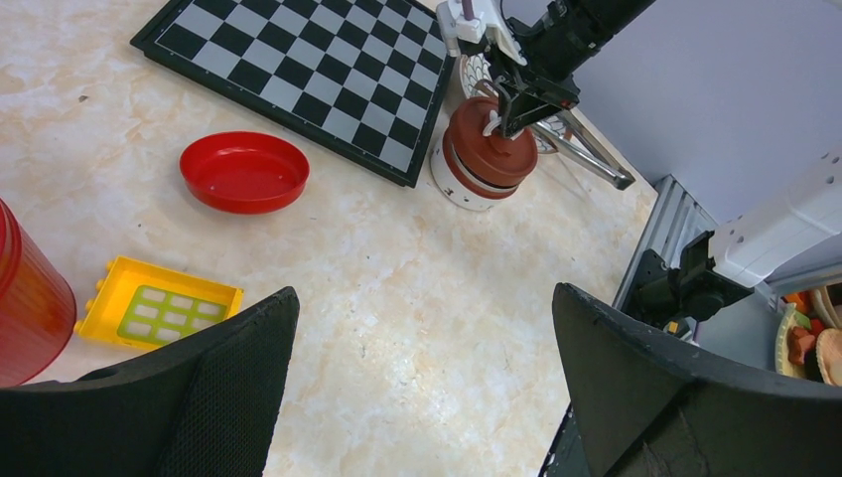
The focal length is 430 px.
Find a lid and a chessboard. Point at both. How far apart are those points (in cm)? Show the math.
Lid: at (498, 158), depth: about 49.0 cm
Chessboard: at (335, 65), depth: about 51.5 cm
Offset across the image: about 22.6 cm
Depth offset = 51.5 - 49.0 = 2.5 cm
Straight-line distance = sqrt(offset across the image^2 + depth offset^2) = sqrt(22.6^2 + 2.5^2) = 22.7 cm
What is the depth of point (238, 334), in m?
0.10
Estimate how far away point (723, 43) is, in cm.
64.9
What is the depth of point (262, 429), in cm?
11.4
